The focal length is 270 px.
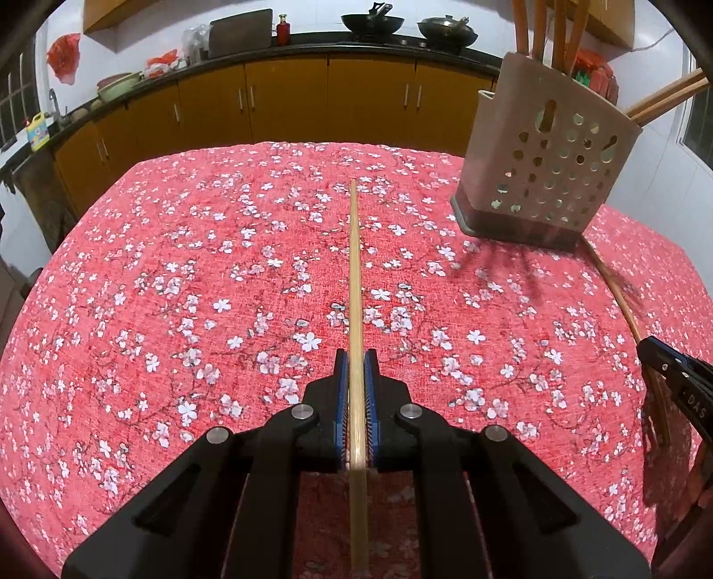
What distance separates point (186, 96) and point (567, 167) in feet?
4.91

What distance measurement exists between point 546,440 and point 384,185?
0.749ft

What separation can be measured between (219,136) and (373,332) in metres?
1.42

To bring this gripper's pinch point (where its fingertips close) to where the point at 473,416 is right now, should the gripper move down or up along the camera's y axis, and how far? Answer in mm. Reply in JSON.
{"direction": "down", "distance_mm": 26}

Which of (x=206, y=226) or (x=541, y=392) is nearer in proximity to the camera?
(x=541, y=392)

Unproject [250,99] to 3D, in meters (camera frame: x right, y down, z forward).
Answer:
(-0.483, -0.868, 0.973)

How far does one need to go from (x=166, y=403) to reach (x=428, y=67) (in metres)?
1.33

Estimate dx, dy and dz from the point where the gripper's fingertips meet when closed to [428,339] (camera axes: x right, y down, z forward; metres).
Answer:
(0.039, -0.009, 0.009)

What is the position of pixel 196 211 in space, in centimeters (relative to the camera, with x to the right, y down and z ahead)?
(-13.8, -6.8, 20.3)

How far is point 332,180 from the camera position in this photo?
23.6 cm

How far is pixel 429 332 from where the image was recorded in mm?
142

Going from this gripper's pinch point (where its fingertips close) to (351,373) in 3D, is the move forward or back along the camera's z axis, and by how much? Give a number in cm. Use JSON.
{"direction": "back", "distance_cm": 2.3}

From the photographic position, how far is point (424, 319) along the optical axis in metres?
0.15

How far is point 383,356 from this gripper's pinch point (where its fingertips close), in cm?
1.4

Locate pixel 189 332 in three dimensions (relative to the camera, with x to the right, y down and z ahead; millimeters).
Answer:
(-92, 24, 132)

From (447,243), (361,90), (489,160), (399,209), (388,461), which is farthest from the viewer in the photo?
(361,90)

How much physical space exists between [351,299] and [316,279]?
0.03 metres

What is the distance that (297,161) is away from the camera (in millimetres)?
260

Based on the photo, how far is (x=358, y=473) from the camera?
8.5 centimetres

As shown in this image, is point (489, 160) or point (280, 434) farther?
point (489, 160)

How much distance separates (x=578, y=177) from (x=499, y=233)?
0.08m

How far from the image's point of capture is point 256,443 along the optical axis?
0.07 m

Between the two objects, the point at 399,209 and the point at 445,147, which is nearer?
the point at 399,209

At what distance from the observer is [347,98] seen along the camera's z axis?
3.295 ft

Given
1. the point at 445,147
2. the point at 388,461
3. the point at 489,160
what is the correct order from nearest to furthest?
the point at 388,461 → the point at 489,160 → the point at 445,147

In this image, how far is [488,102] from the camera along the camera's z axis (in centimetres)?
13.5

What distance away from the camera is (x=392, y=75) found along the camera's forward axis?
91.1cm
